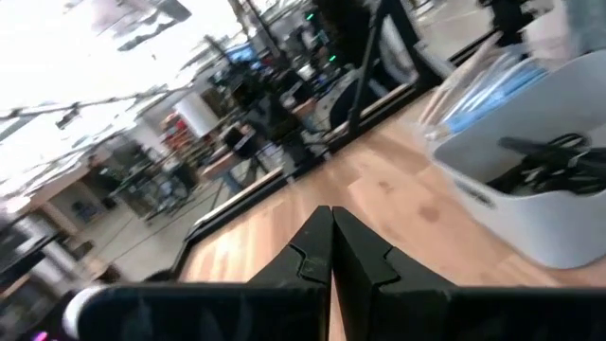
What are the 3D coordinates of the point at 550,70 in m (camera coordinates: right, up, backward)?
(0.266, 0.111, -0.329)

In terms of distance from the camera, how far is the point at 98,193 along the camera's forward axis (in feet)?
16.781

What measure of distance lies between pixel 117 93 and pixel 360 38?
14.228ft

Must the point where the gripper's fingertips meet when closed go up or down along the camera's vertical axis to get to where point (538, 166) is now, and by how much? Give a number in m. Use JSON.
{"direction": "up", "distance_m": 0.026}

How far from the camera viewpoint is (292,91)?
0.577 metres

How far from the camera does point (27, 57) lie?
4.187 metres

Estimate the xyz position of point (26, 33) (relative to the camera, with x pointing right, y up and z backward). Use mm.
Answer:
(-3727, 1867, -4062)

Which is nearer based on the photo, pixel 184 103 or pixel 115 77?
pixel 184 103

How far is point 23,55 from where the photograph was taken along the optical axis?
4.150 metres

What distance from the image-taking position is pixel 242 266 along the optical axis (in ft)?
1.802

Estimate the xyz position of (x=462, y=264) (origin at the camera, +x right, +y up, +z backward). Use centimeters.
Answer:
(15.0, -8.7, -28.9)

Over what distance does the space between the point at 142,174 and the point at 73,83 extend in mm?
1667

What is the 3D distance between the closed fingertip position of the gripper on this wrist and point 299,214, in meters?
0.485

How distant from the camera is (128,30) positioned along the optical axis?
14.773 feet

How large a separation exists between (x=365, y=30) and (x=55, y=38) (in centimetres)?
464.5

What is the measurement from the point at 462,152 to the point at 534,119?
0.087 metres

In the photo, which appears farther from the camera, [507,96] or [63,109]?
[63,109]

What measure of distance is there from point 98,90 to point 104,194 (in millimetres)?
1713

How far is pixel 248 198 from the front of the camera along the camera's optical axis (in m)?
0.816

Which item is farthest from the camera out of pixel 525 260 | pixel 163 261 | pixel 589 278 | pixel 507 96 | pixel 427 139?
pixel 163 261

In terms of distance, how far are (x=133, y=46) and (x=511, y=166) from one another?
5.449m

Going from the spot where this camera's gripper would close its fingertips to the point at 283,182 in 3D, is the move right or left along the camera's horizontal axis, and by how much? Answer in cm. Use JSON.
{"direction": "left", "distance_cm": 6.5}

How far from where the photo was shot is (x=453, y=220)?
0.345 meters

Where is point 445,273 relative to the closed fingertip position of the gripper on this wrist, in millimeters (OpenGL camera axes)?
(125, -77, -183)

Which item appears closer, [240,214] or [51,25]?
[240,214]

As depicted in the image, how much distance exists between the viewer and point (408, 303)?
0.156 feet

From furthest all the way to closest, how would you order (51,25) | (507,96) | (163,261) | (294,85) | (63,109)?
(63,109), (51,25), (163,261), (294,85), (507,96)
